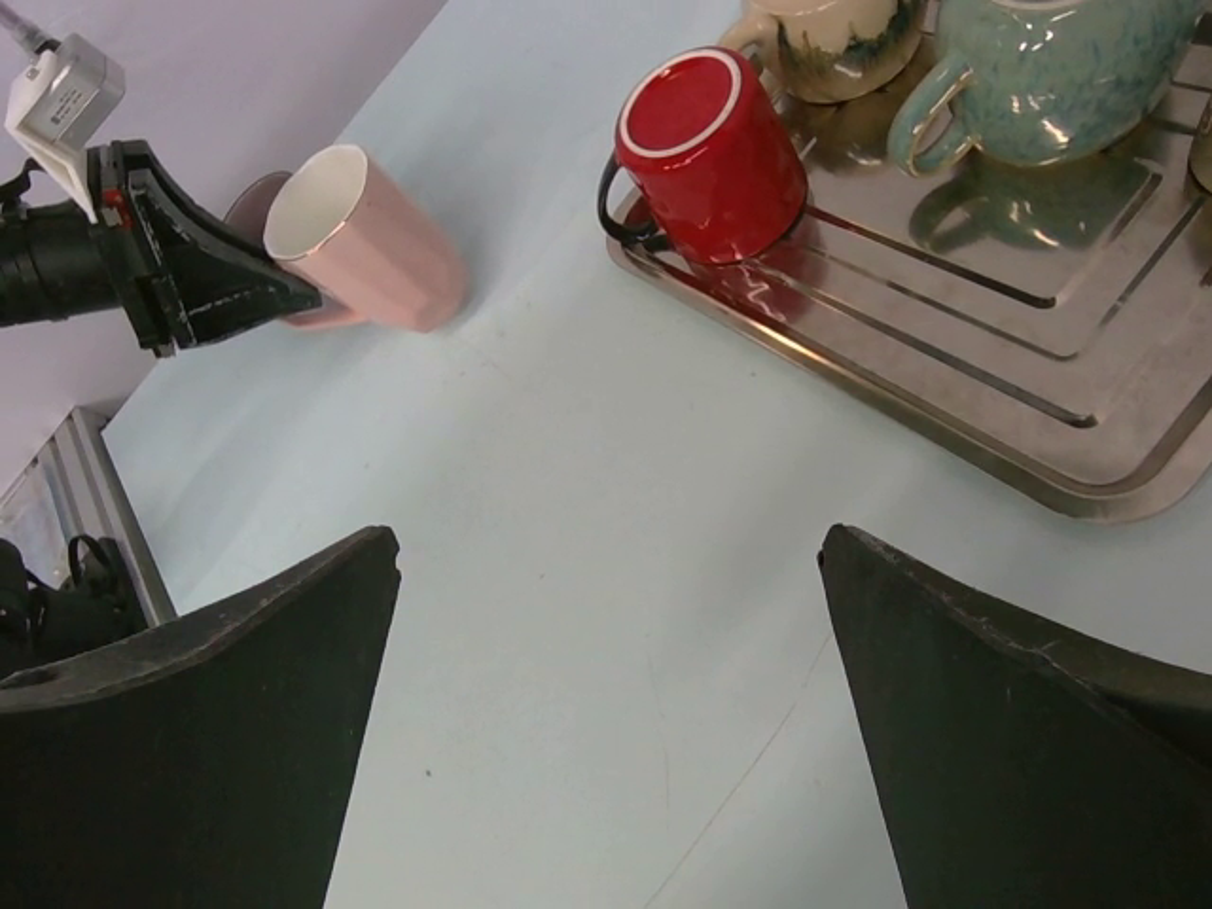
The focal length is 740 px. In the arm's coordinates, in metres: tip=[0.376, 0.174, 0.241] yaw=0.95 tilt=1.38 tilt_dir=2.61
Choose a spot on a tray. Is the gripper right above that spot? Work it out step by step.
Tray: pixel (1012, 311)
Where the gripper would land: (837, 699)
Error right in the image ≈ 0.109 m
Error up in the image ≈ 0.169 m
Image right, in the arm's axes = (cos(yaw), sin(yaw)) = (cos(0.95), sin(0.95)) = (0.582, 0.813)
Image up, in the arm's axes = (-sin(yaw), cos(yaw)) = (-0.813, 0.582)
Move = error right × image right + error up × image up = 0.109 × (0.582, 0.813) + 0.169 × (-0.813, 0.582) = (-0.074, 0.187) m
Target = tip + move = (0.376, 0.174) + (-0.074, 0.187) = (0.302, 0.361) m
Distance to move = √((-0.074)² + 0.187²) = 0.201 m
Lined up (within 0.02 m)? 0.201 ≥ 0.02, so no
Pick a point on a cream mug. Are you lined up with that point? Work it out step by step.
Cream mug: pixel (830, 52)
Where the gripper would land: (837, 699)
Error right in the image ≈ 0.056 m
Error up in the image ≈ 0.328 m
Image right, in the arm's axes = (cos(yaw), sin(yaw)) = (cos(0.95), sin(0.95)) = (0.582, 0.813)
Image up, in the arm's axes = (-sin(yaw), cos(yaw)) = (-0.813, 0.582)
Move = error right × image right + error up × image up = 0.056 × (0.582, 0.813) + 0.328 × (-0.813, 0.582) = (-0.234, 0.236) m
Target = tip + move = (0.376, 0.174) + (-0.234, 0.236) = (0.142, 0.410) m
Distance to move = √((-0.234)² + 0.236²) = 0.332 m
Lined up (within 0.02 m)? 0.332 ≥ 0.02, so no
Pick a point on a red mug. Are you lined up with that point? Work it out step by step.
Red mug: pixel (705, 146)
Where the gripper would land: (837, 699)
Error right in the image ≈ -0.010 m
Error up in the image ≈ 0.255 m
Image right, in the arm's axes = (cos(yaw), sin(yaw)) = (cos(0.95), sin(0.95)) = (0.582, 0.813)
Image up, in the arm's axes = (-sin(yaw), cos(yaw)) = (-0.813, 0.582)
Move = error right × image right + error up × image up = -0.010 × (0.582, 0.813) + 0.255 × (-0.813, 0.582) = (-0.213, 0.140) m
Target = tip + move = (0.376, 0.174) + (-0.213, 0.140) = (0.163, 0.314) m
Distance to move = √((-0.213)² + 0.140²) = 0.255 m
Lined up (within 0.02 m)? 0.255 ≥ 0.02, so no
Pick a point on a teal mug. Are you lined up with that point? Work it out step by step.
Teal mug: pixel (1046, 80)
Where the gripper would land: (837, 699)
Error right in the image ≈ 0.139 m
Error up in the image ≈ 0.235 m
Image right, in the arm's axes = (cos(yaw), sin(yaw)) = (cos(0.95), sin(0.95)) = (0.582, 0.813)
Image up, in the arm's axes = (-sin(yaw), cos(yaw)) = (-0.813, 0.582)
Move = error right × image right + error up × image up = 0.139 × (0.582, 0.813) + 0.235 × (-0.813, 0.582) = (-0.110, 0.250) m
Target = tip + move = (0.376, 0.174) + (-0.110, 0.250) = (0.266, 0.424) m
Distance to move = √((-0.110)² + 0.250²) = 0.273 m
Lined up (within 0.02 m)? 0.273 ≥ 0.02, so no
